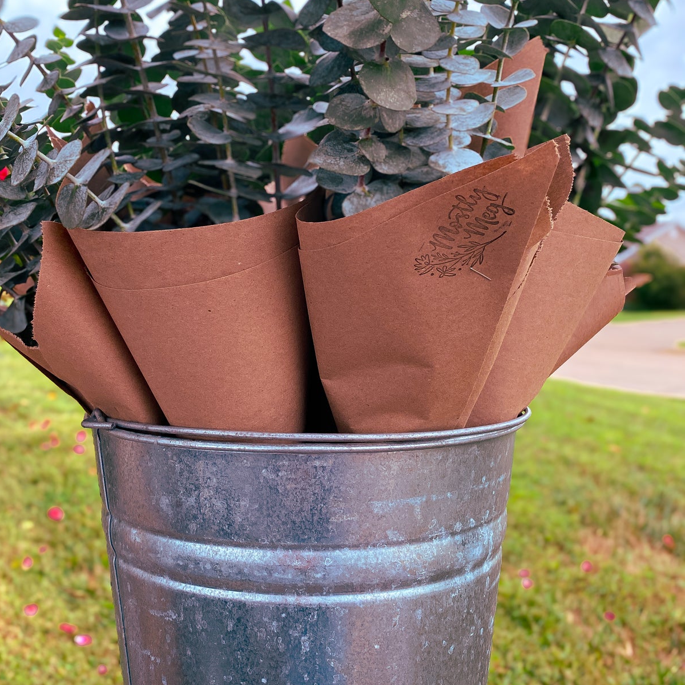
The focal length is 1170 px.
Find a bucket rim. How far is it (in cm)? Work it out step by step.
Position in the image: (302, 437)
Edges: (85, 427), (517, 430)
Apparent size = sqrt((517 - 85)^2 + (430 - 427)^2) = 432 px
Real size ≈ 29.7 cm
Distance = focal length * real size / apparent size = 1170 * 29.7 / 432 = 80.4 cm
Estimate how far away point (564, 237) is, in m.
0.826
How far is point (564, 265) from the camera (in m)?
0.839
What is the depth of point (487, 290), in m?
0.744
